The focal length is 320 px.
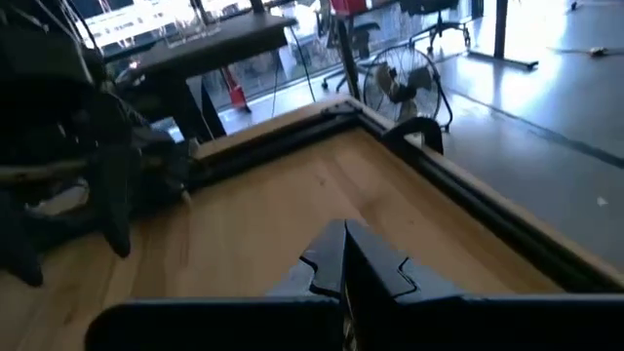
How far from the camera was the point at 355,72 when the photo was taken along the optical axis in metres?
2.49

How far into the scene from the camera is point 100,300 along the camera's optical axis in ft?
1.19

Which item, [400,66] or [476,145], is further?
[400,66]

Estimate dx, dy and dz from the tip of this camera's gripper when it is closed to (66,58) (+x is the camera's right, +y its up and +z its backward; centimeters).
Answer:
(-16.8, 9.2, -8.7)

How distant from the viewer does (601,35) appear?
257.9cm

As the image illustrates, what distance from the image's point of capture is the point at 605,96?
1.87m

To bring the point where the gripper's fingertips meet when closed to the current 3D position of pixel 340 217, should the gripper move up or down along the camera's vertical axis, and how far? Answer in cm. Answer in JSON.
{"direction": "down", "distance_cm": 3.1}

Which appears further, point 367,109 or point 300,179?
point 367,109

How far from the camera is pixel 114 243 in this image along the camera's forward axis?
0.21 meters

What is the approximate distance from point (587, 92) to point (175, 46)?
2.34 m

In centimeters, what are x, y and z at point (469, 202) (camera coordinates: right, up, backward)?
(15.9, -2.7, -33.3)

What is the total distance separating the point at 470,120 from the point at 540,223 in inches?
77.24

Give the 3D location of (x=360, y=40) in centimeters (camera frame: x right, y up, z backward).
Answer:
(38.2, 123.8, -287.8)

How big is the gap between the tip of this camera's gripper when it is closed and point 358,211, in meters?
0.27

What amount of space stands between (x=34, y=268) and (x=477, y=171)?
1.75 meters

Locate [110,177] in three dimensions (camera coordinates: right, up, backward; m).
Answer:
(-0.149, -0.001, -0.226)

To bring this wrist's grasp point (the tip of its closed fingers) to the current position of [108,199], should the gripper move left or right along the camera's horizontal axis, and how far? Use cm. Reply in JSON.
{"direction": "left", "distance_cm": 15.6}

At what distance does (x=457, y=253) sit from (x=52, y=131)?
1.118ft

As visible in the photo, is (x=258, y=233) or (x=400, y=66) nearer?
(x=258, y=233)

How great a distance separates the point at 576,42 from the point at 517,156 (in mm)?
1786

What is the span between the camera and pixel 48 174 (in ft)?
0.71

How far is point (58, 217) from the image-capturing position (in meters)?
0.48

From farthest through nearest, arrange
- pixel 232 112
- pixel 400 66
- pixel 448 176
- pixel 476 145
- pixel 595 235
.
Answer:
pixel 232 112
pixel 400 66
pixel 476 145
pixel 595 235
pixel 448 176

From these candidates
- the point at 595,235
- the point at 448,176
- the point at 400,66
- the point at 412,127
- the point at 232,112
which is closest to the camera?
the point at 448,176

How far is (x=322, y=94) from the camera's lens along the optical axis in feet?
9.68

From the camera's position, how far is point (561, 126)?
5.723 ft

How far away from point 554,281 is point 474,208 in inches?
3.79
